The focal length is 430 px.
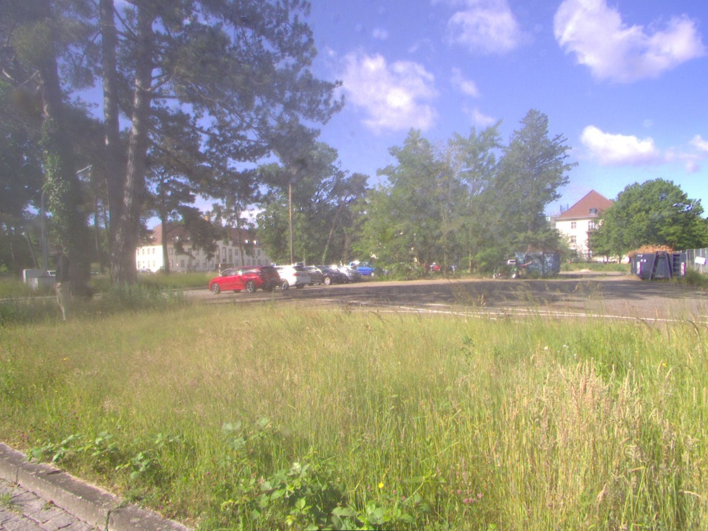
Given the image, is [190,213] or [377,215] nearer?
[377,215]

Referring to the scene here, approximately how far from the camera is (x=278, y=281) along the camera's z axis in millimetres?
23818

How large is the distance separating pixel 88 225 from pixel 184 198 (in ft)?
99.6

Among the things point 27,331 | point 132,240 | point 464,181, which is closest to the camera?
point 27,331

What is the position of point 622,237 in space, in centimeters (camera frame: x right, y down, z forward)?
(4251, -417, 6919)

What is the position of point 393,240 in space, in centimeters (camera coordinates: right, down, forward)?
(297, -185, 3294)

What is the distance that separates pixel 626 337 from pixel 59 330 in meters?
9.58

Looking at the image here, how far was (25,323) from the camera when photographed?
27.4ft

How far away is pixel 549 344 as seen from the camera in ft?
14.4

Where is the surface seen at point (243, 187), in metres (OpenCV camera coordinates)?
(-4.60, -3.13, 18.17)

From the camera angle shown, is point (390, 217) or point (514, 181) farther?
point (390, 217)

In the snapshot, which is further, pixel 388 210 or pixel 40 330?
pixel 388 210

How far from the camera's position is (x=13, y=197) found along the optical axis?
35.5 metres

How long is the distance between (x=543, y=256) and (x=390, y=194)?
1102 cm

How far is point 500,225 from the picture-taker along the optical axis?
101 ft

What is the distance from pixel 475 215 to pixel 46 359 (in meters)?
25.7

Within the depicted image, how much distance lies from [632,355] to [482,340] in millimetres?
1490

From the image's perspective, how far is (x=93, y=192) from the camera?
64.9 meters

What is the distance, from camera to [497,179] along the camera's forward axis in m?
30.7

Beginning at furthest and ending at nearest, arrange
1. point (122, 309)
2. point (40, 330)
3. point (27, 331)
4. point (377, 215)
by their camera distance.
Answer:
point (377, 215) → point (122, 309) → point (40, 330) → point (27, 331)

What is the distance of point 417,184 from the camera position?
2912cm

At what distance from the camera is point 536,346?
4927mm

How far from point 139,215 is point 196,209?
30573 mm
